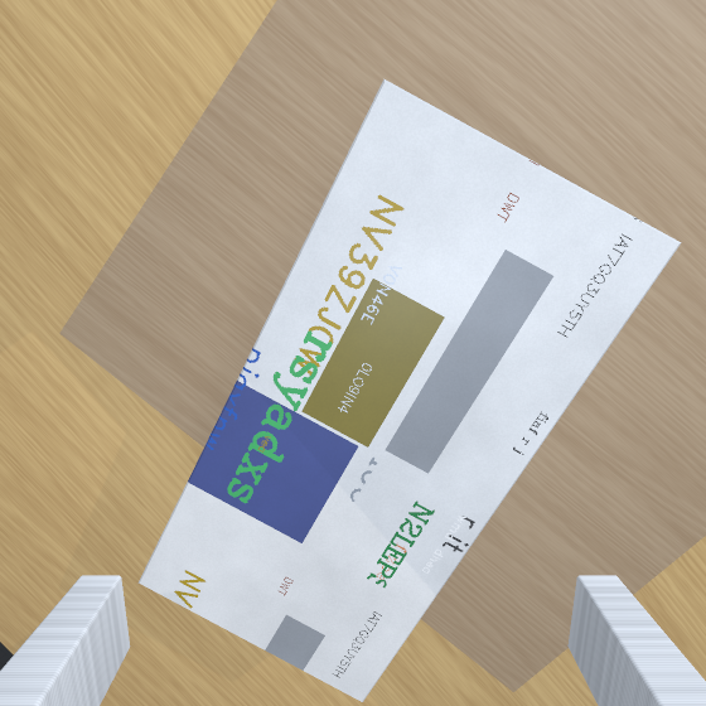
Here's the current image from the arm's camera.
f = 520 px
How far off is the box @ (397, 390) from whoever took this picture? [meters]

Approximately 0.21 metres.

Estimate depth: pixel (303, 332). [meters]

Looks like 0.20 metres.

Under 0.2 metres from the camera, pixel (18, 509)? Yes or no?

no

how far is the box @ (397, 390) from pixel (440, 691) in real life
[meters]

Approximately 0.25 metres.

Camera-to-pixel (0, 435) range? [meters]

Roughly 0.33 metres.

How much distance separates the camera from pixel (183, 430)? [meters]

0.32 metres, roughly.

